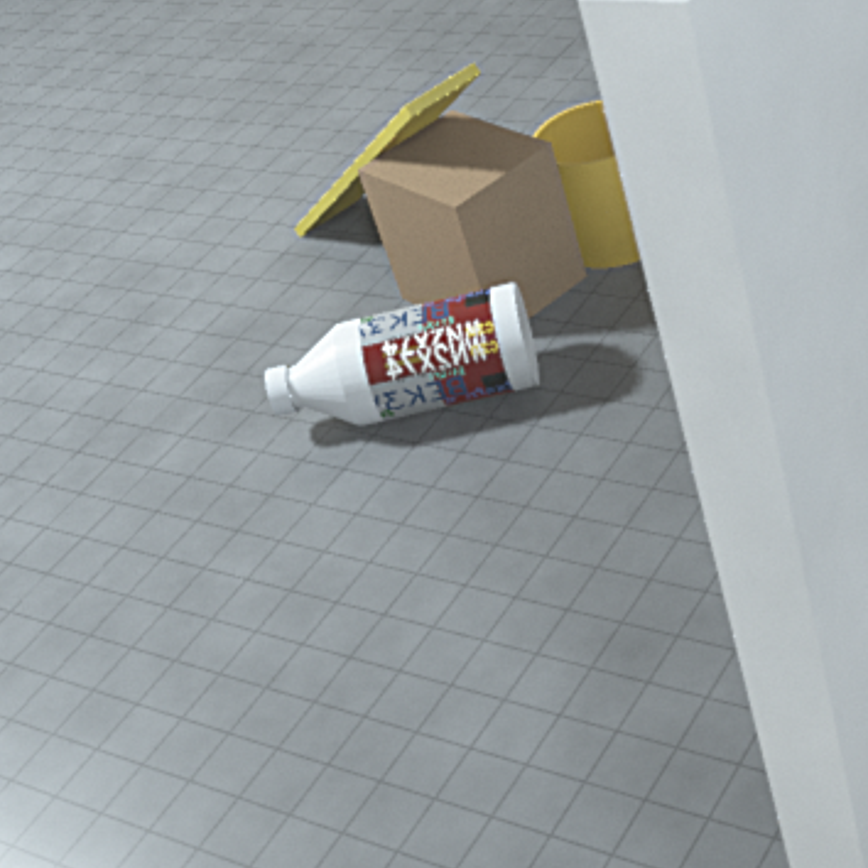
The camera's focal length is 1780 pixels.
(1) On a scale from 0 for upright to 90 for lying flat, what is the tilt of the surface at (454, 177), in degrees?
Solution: 90°
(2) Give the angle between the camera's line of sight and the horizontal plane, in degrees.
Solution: 36°
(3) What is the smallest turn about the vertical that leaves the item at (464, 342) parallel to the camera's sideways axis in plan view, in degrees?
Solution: 0°
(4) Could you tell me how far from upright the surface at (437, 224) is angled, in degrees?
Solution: 0°
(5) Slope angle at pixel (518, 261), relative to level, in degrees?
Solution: 90°
